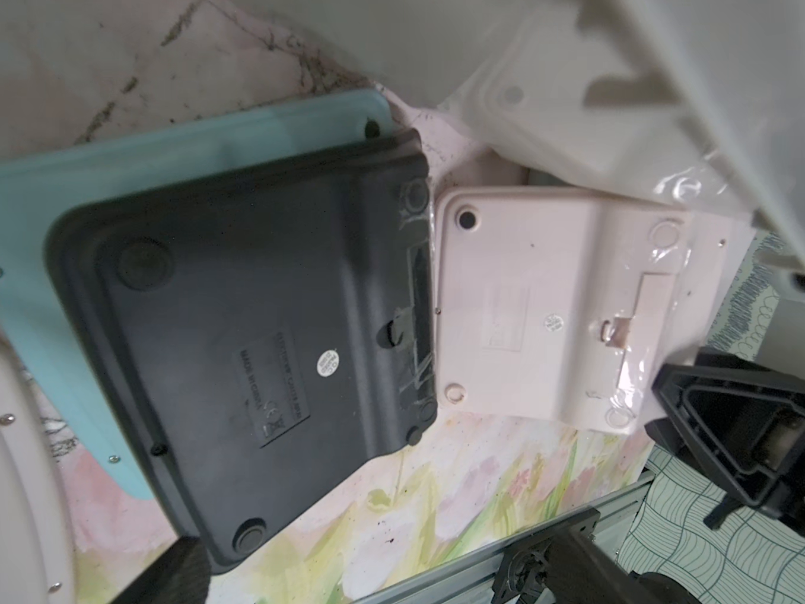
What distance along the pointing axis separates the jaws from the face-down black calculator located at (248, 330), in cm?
4.0 centimetres along the approach axis.

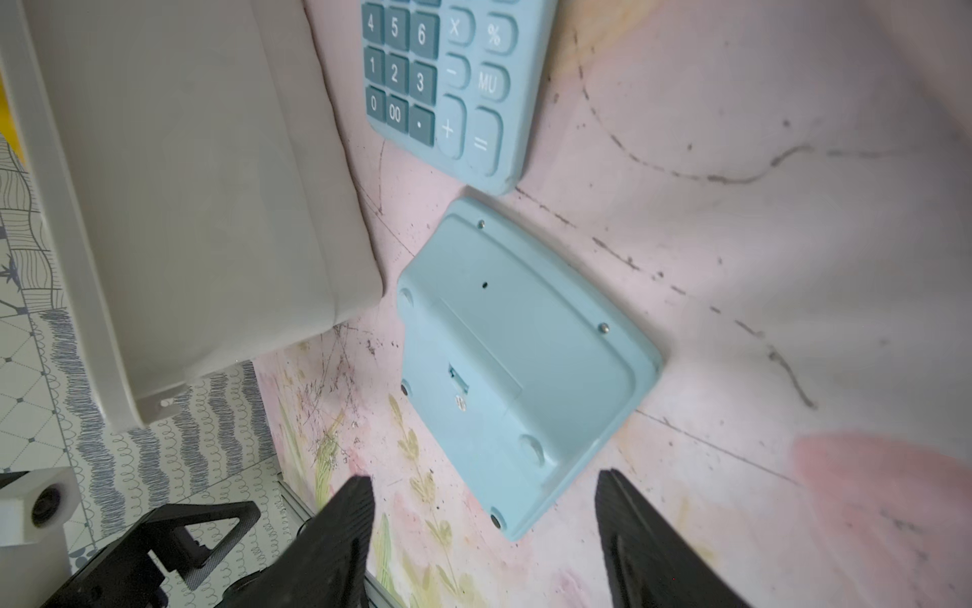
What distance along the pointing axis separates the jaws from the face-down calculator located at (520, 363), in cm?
5.2 centimetres along the approach axis.

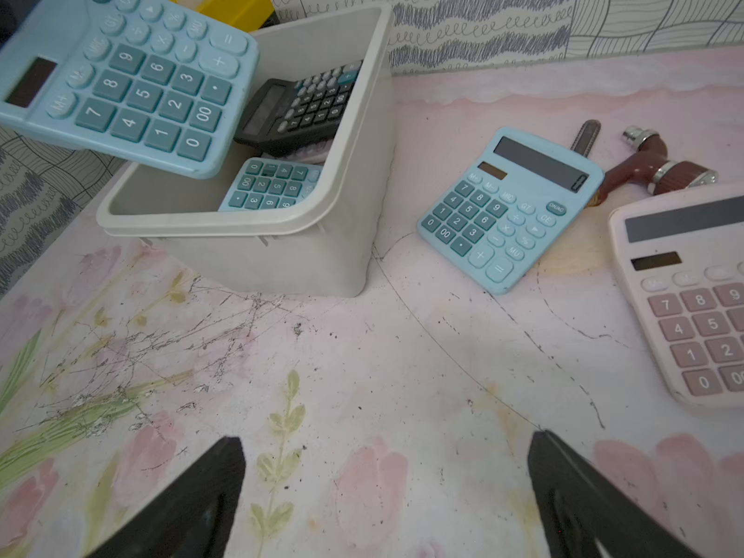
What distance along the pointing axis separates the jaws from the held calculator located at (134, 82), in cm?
16.2 centimetres along the approach axis.

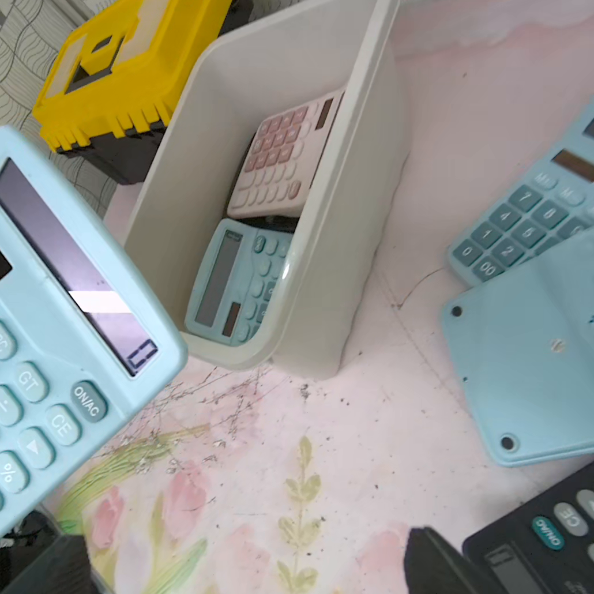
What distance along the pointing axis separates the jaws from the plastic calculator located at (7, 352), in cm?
7.5 centimetres along the approach axis.

